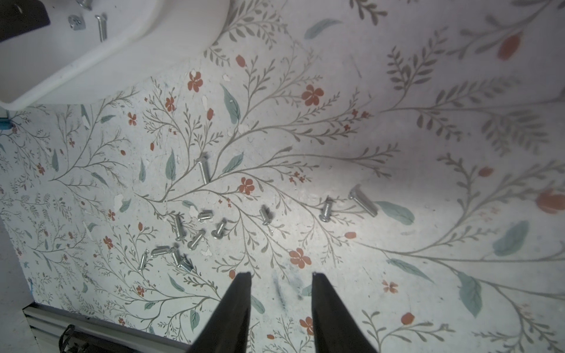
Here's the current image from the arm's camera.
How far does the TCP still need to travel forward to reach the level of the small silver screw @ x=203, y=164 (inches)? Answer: 4.0
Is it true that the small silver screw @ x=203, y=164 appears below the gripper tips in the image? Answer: no
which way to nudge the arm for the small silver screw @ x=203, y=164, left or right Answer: left
